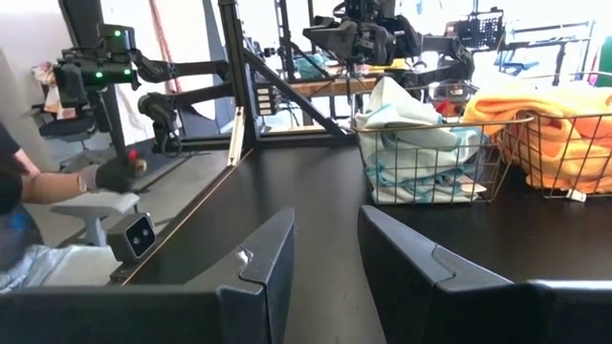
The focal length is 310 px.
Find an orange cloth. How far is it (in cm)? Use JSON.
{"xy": [564, 159], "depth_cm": 38.3}
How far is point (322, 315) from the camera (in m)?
0.286
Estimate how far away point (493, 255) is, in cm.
32.8
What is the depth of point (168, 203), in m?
2.550
